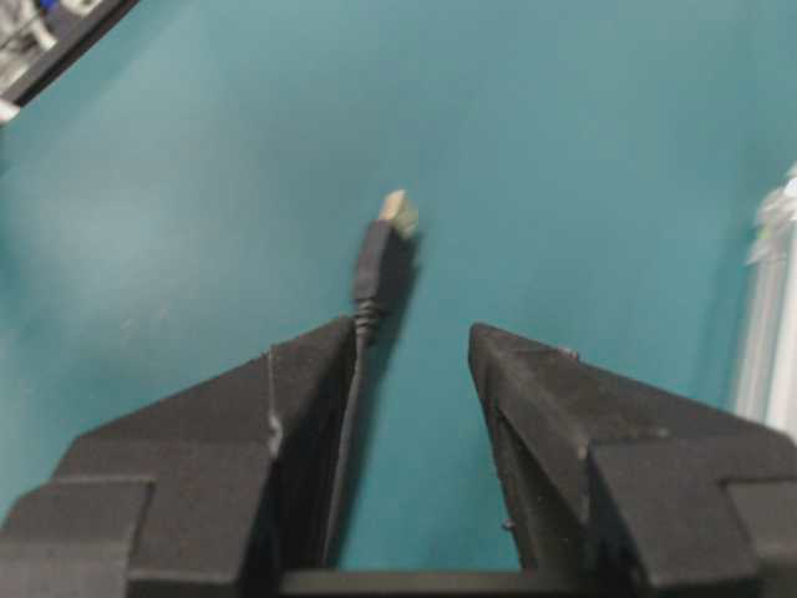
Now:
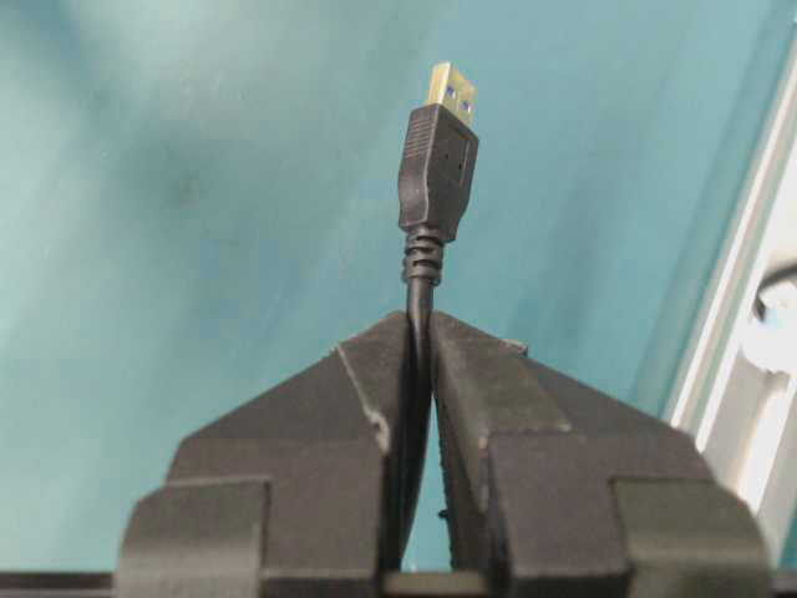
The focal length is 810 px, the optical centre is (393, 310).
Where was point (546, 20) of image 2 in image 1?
[527, 272]
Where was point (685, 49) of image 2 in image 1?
[672, 302]
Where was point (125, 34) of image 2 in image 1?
[85, 277]
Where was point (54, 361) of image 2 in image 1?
out of view
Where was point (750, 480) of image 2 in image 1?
out of view
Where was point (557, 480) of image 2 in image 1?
on the gripper
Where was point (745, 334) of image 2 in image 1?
out of view
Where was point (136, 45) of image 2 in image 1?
[95, 289]
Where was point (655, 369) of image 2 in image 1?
out of view
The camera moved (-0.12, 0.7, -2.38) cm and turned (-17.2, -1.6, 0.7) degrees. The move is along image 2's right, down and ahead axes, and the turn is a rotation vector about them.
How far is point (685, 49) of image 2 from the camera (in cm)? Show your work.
Match in image 1: (672, 302)
Lens distortion: small
Without the rotation = (672, 302) rotated by (17.2, 1.6, -0.7) degrees = (711, 45)
Shift in x = 711 - 685 = 26 px
Pixels from centre = 711 - 393 = 318 px
Depth = (focal length * move right - pixels from centre * move ahead) / shift = (810 * (-0.12) - 318 * (-2.38)) / 26 = (-97.2 - (-756.84)) / 26 = 659.64 / 26 = 25.4 cm
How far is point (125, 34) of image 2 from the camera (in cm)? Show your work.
Match in image 1: (85, 277)
Lens distortion: small
Without the rotation = (85, 277) rotated by (17.2, 1.6, -0.7) degrees = (92, 28)
Shift in x = 92 - 125 = -33 px
Pixels from centre = 92 - 393 = -301 px
Depth = (focal length * move right - pixels from centre * move ahead) / shift = (810 * (-0.12) - (-301) * (-2.38)) / (-33) = (-97.2 - 716.38) / (-33) = -813.58 / (-33) = 24.7 cm
